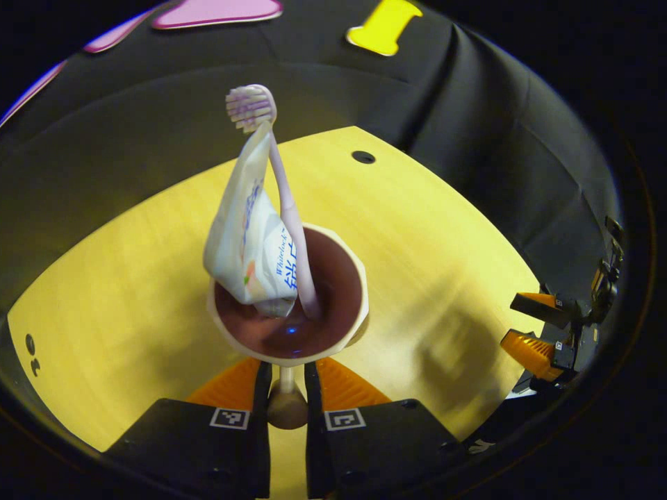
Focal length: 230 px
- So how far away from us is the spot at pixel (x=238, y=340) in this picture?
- 8.6 centimetres.
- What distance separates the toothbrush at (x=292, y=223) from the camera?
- 10.7 centimetres.
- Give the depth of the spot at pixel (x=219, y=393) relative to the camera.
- 7.3 centimetres.
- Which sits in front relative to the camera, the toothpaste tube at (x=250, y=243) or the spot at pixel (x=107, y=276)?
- The toothpaste tube at (x=250, y=243).
